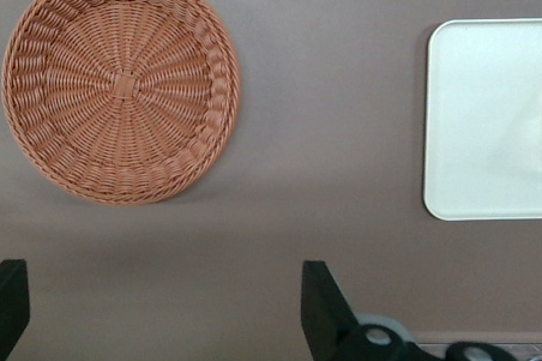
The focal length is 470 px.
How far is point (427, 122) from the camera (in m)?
0.614
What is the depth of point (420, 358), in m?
0.104
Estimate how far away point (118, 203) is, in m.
0.577
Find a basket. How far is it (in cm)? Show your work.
Location: (121, 88)
Opposite edges: (18, 25), (223, 144)
Apparent size = sqrt((223 - 18)**2 + (144 - 25)**2) = 237 px
Physical size ~ 28.8 cm
Depth = focal length * physical size / apparent size = 470 * 28.8 / 237 = 57.1 cm
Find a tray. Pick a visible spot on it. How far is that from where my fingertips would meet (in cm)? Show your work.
Where the fingertips would meet: at (169, 267), depth ~ 16.3 cm
Tray: at (489, 76), depth ~ 60.6 cm
Forward = object depth - fingertip depth = 60.6 - 16.3 = 44.3 cm
Right of the fingertips ~ 38.7 cm
Down from the fingertips ~ -10.9 cm
Distance = sqrt(forward**2 + right**2 + down**2) = sqrt(44.3**2 + 38.7**2 + (-10.9)**2) = 59.8 cm
